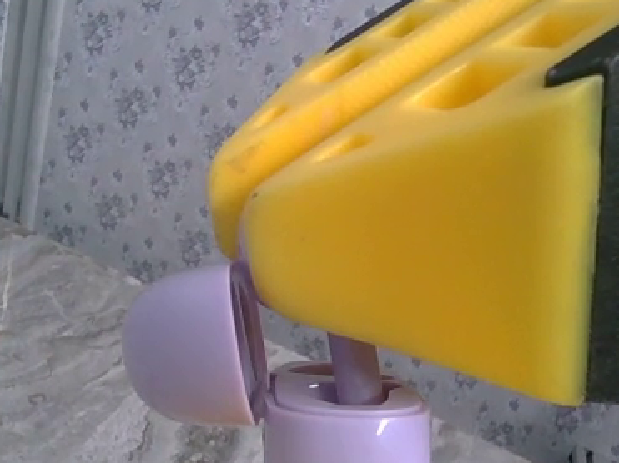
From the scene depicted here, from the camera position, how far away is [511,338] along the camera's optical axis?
6.0cm

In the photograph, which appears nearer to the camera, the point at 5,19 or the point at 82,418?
the point at 82,418

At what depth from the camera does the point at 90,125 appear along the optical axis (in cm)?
77.5

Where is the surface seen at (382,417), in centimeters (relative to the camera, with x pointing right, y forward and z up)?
(0.8, 7.1, -2.1)

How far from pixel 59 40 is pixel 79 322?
34.3 centimetres

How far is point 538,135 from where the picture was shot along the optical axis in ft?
0.18

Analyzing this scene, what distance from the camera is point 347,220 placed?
0.213ft

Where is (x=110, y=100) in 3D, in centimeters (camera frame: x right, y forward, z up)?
(-22.4, 75.9, 14.7)

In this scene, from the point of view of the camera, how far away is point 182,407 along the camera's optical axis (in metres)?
0.08

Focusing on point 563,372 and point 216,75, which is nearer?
point 563,372

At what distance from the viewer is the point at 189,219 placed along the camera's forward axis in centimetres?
76.0

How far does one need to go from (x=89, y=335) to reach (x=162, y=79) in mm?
296

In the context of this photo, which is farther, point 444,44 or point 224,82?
point 224,82

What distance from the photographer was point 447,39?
84 millimetres

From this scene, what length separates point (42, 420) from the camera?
1.573 feet

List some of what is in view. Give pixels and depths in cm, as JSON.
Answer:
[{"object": "earbud", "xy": [356, 370], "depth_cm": 7.5}]
